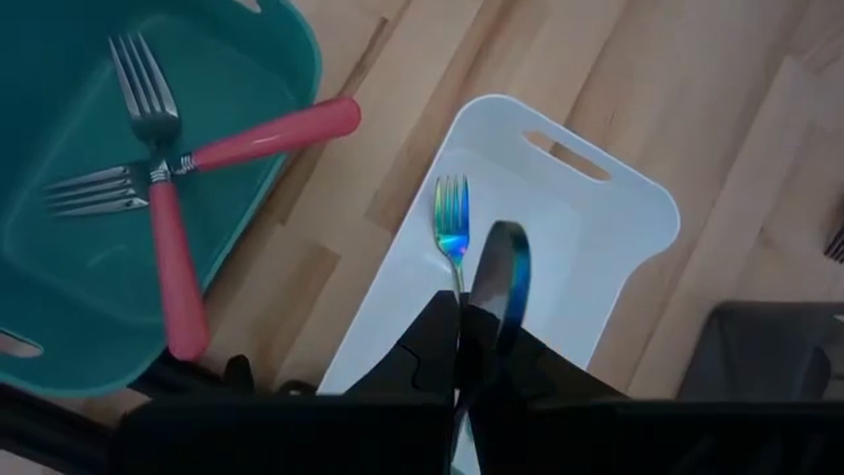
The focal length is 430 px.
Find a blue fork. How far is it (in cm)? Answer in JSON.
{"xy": [450, 226], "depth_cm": 28.8}
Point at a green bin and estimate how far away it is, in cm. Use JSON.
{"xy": [264, 53], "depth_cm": 25.3}
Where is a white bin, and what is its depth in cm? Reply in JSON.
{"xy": [620, 251], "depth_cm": 27.1}
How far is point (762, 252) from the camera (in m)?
0.340
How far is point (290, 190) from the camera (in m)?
0.276
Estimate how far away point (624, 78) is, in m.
0.318
